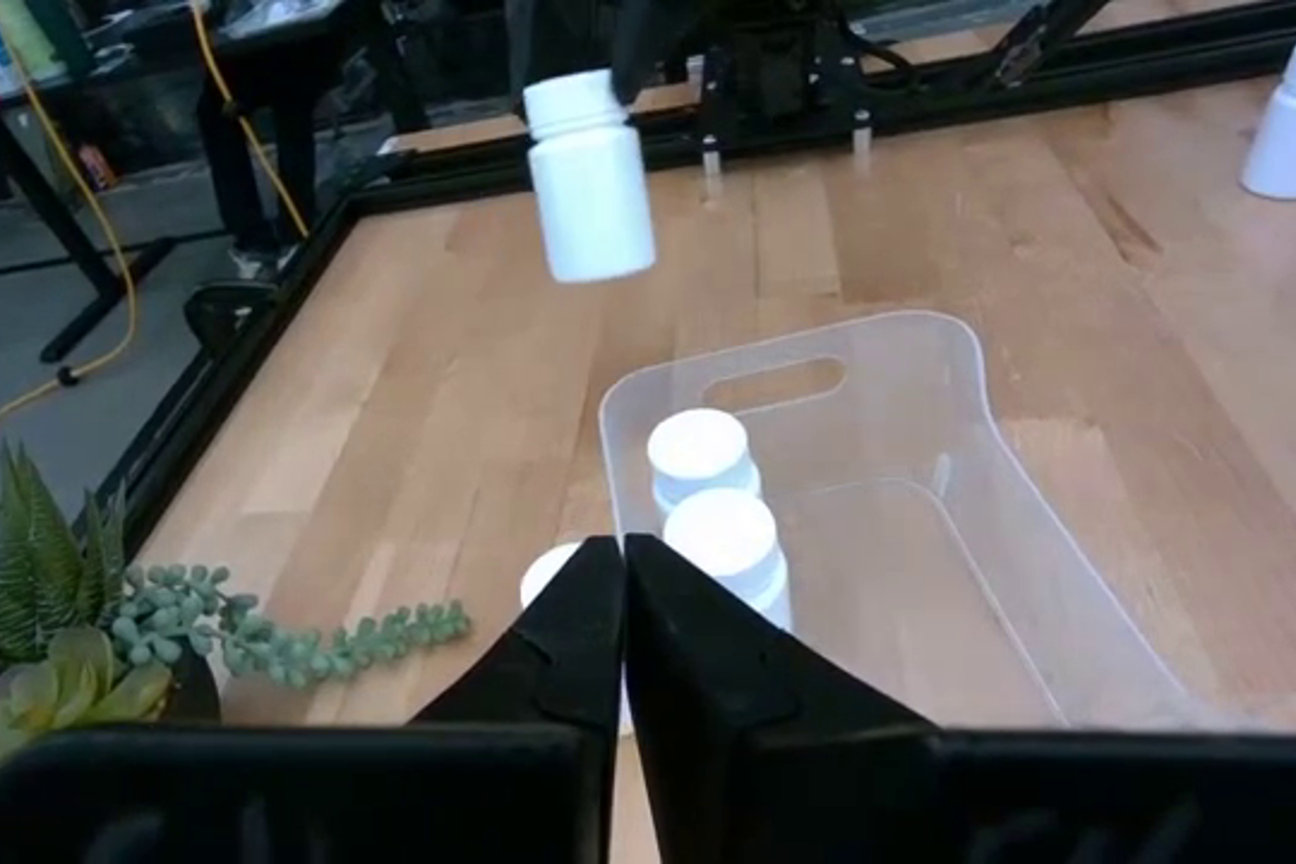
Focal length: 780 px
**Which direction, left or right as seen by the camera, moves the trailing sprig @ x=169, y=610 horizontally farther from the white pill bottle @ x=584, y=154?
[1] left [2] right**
[1] left

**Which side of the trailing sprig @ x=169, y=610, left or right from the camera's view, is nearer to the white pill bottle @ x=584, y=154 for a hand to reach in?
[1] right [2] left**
[1] right

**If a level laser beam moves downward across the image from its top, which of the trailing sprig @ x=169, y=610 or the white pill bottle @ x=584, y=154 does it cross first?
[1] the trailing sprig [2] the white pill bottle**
[2] the white pill bottle

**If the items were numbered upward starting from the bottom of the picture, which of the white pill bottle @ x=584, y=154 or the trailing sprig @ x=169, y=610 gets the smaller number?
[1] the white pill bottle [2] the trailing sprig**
[2] the trailing sprig

